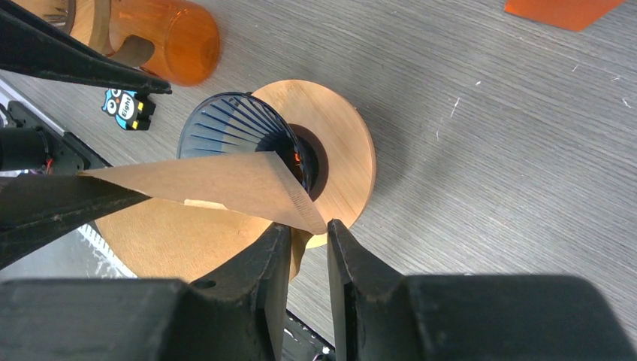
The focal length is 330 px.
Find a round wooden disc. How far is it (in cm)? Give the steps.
Position in the image: (312, 108)
Edge pixels: (292, 79), (364, 207)
Span in the image = sqrt((364 - 292)**2 + (207 - 79)**2) = 147 px
Real span ~ 9.9 cm
Distance from the camera = focal length * real span / span in the image = 330 * 9.9 / 147 = 22.2 cm
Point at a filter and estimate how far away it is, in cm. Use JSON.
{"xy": [235, 124], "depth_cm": 20.4}
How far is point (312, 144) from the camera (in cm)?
22.2
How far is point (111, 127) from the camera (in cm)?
44.2
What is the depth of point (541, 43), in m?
0.240
